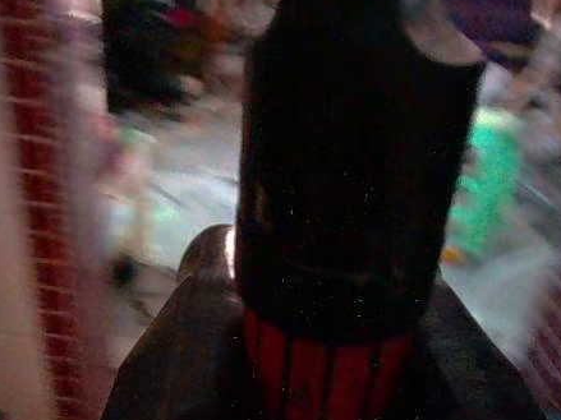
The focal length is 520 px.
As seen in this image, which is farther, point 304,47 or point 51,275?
point 51,275

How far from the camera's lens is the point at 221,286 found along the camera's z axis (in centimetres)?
7.0

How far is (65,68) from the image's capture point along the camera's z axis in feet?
2.107

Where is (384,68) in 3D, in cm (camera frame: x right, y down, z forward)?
(1.2, -1.6, 5.9)

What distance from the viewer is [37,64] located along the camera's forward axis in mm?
634

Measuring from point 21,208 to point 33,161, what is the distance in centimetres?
8.0

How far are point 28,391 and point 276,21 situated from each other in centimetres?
95.7

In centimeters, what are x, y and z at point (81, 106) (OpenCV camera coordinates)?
(-27.6, -14.3, 71.4)

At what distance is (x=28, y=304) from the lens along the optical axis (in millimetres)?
791

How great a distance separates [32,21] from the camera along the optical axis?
24.08 inches

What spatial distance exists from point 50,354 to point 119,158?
0.418m

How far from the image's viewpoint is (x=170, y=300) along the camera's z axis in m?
0.070

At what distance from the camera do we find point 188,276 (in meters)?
0.074

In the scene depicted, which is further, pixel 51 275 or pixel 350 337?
pixel 51 275

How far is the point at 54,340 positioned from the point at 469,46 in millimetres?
876

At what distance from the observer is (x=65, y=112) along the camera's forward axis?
2.180 ft

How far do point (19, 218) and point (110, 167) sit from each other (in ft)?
0.974

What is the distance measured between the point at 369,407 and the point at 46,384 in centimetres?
92.0

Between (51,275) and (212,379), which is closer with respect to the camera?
(212,379)

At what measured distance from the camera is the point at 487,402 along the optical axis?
0.188 feet

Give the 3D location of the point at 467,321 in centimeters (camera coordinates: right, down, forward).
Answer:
(2.4, 1.4, 6.7)
